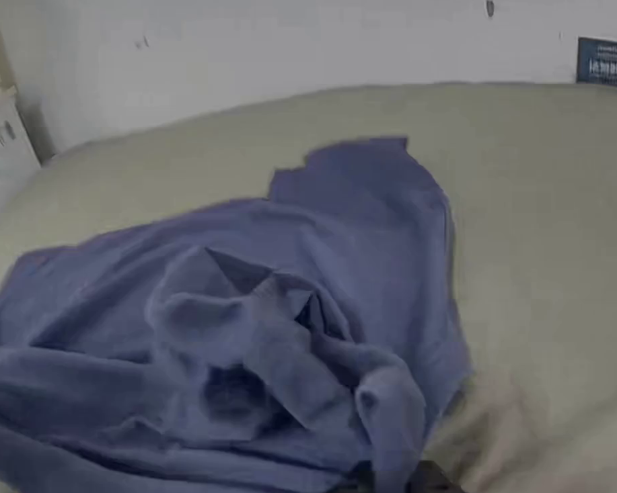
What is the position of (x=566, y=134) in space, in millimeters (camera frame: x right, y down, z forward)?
(352, -174, 445)

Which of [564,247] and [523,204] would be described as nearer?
[564,247]

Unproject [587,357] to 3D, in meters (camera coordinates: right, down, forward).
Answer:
(0.165, 0.064, 0.179)

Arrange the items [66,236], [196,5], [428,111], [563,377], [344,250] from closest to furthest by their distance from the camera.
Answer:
[563,377] → [344,250] → [66,236] → [428,111] → [196,5]

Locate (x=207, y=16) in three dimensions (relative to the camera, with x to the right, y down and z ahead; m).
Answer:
(-0.309, -0.636, 0.945)

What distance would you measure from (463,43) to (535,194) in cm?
66.9

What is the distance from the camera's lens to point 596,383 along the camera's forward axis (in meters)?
0.164

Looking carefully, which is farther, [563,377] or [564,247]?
[564,247]

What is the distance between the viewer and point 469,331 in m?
0.222

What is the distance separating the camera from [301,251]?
0.269m

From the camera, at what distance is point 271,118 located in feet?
2.566

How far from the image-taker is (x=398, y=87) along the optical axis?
2.765 feet

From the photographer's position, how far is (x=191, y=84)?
107.6 cm

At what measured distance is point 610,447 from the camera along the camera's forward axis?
0.436ft

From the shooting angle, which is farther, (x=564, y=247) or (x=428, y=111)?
(x=428, y=111)

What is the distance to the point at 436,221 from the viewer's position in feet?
0.892

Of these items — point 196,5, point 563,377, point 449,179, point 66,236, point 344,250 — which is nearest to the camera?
point 563,377

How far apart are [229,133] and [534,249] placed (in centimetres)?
63.6

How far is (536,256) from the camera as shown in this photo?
25.9 centimetres

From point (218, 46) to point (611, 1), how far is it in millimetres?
1020

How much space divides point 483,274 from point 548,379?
0.099 m

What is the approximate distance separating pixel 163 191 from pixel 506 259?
48.7 cm
